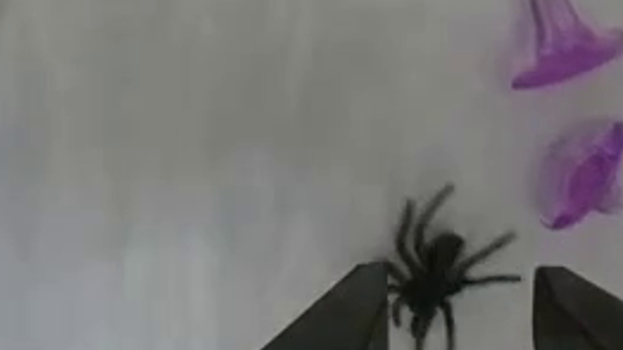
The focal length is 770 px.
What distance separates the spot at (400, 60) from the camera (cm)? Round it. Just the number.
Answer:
13
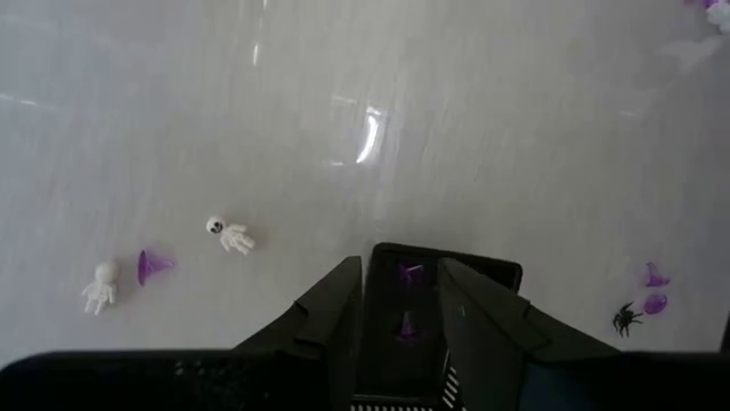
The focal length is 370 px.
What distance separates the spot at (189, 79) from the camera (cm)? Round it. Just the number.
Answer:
25
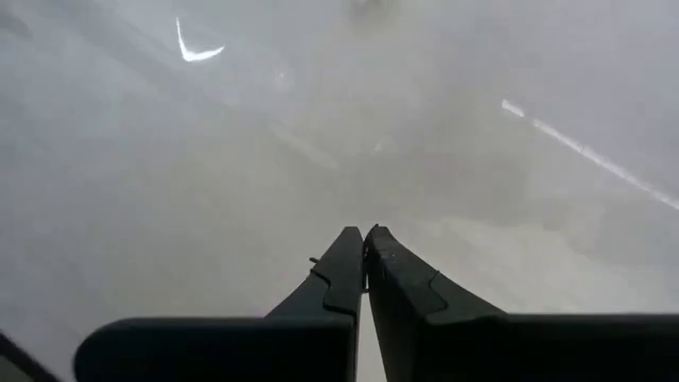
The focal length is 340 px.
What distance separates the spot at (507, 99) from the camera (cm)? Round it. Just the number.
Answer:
17
